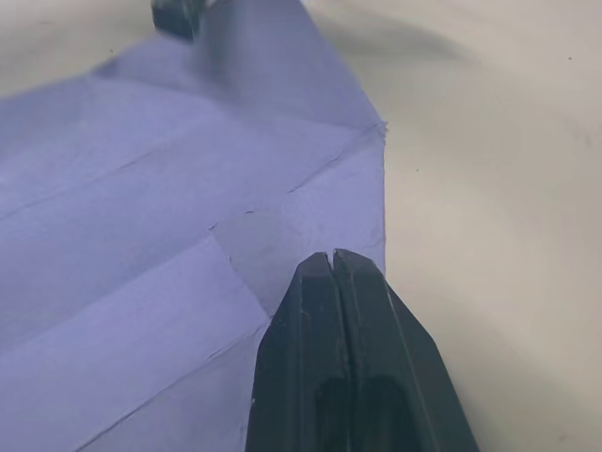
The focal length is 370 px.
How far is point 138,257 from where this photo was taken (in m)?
0.10

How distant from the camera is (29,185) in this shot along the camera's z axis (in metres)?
0.12

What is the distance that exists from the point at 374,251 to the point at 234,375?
5.2cm

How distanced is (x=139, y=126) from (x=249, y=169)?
0.146 feet

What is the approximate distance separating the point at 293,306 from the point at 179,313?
38mm

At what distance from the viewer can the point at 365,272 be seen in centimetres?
7.5

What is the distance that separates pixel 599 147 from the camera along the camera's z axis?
13.5 cm

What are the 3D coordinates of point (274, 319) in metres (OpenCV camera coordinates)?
(-0.005, 0.018, 0.070)

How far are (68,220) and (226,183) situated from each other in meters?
0.05

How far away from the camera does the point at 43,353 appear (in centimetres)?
8.7

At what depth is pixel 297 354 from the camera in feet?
0.20

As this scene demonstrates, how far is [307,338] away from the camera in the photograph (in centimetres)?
6.3

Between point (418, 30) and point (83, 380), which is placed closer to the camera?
point (83, 380)

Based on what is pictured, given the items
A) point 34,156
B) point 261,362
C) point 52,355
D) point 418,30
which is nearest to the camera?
point 261,362

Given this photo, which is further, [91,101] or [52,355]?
[91,101]

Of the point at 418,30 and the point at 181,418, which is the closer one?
the point at 181,418

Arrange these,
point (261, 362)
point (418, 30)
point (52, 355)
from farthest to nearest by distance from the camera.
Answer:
point (418, 30)
point (52, 355)
point (261, 362)

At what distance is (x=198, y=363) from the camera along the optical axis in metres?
0.09

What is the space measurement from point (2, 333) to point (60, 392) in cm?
2.3

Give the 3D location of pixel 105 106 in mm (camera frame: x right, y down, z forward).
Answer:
(-72, -43, 134)

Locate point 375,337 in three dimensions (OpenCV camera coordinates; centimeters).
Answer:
(1.2, 1.9, 6.2)

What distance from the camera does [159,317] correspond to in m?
0.09
